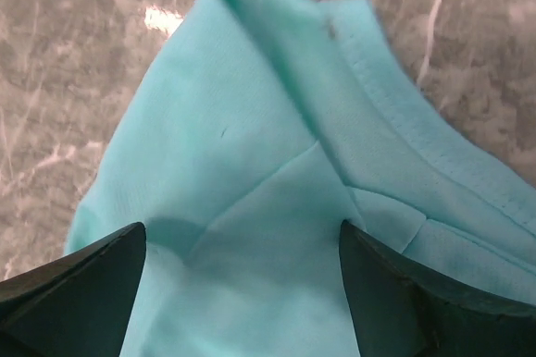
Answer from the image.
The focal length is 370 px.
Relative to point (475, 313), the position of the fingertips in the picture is higher.
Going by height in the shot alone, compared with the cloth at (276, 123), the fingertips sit lower.
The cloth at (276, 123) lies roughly 4.6 cm from the fingertips.
